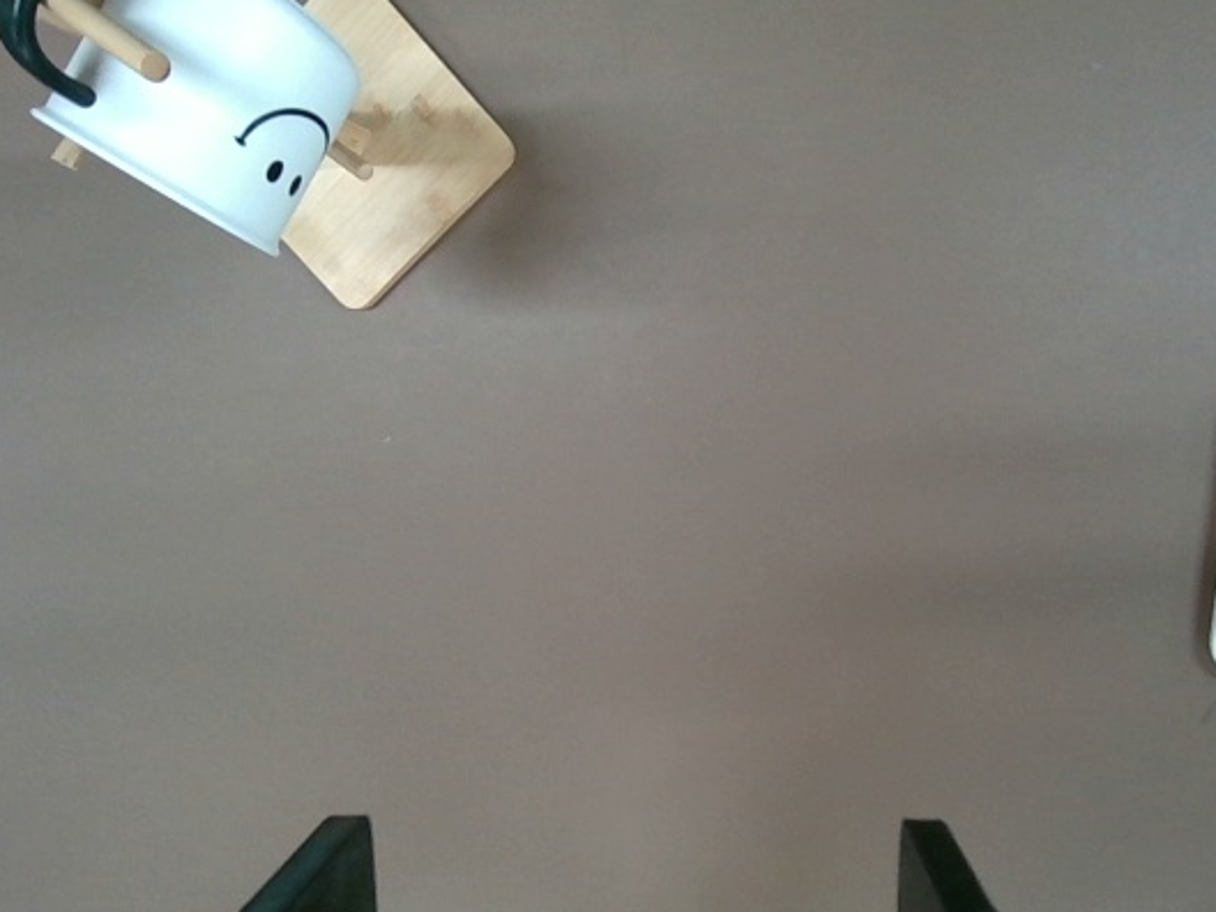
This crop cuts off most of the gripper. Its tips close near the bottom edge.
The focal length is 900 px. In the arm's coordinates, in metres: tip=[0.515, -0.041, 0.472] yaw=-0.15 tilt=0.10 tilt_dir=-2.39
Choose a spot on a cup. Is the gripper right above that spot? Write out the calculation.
Cup: pixel (233, 134)
Going straight down, the gripper lands at: (722, 505)
Offset right in the image ≈ -0.173 m
Offset up in the image ≈ 0.182 m
Image right, in the arm's axes = (cos(yaw), sin(yaw)) = (cos(-0.15), sin(-0.15)) = (0.989, -0.149)
Image up, in the arm's axes = (-sin(yaw), cos(yaw)) = (0.149, 0.989)
Move = offset right × image right + offset up × image up = -0.173 × (0.989, -0.149) + 0.182 × (0.149, 0.989) = (-0.144, 0.206) m
Target = tip + move = (0.515, -0.041) + (-0.144, 0.206) = (0.371, 0.165) m
Distance to move = √((-0.144)² + 0.206²) = 0.251 m
Lined up (within 0.02 m)? 0.251 ≥ 0.02, so no
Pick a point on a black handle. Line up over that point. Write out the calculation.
Black handle: pixel (12, 35)
Going straight down, the gripper lands at: (722, 505)
Offset right in the image ≈ -0.224 m
Offset up in the image ≈ 0.205 m
Image right, in the arm's axes = (cos(yaw), sin(yaw)) = (cos(-0.15), sin(-0.15)) = (0.989, -0.149)
Image up, in the arm's axes = (-sin(yaw), cos(yaw)) = (0.149, 0.989)
Move = offset right × image right + offset up × image up = -0.224 × (0.989, -0.149) + 0.205 × (0.149, 0.989) = (-0.191, 0.236) m
Target = tip + move = (0.515, -0.041) + (-0.191, 0.236) = (0.324, 0.195) m
Distance to move = √((-0.191)² + 0.236²) = 0.304 m
Already lined up (within 0.02 m)? 0.304 ≥ 0.02, so no
